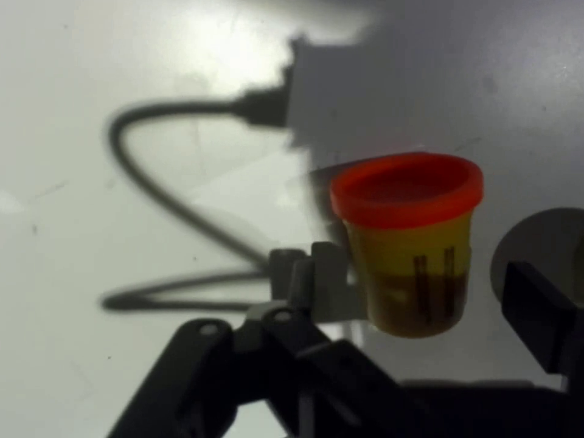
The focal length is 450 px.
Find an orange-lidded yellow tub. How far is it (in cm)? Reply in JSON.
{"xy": [412, 261], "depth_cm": 14.4}
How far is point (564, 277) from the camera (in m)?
0.194
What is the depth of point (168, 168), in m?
0.177
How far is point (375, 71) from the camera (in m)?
0.167
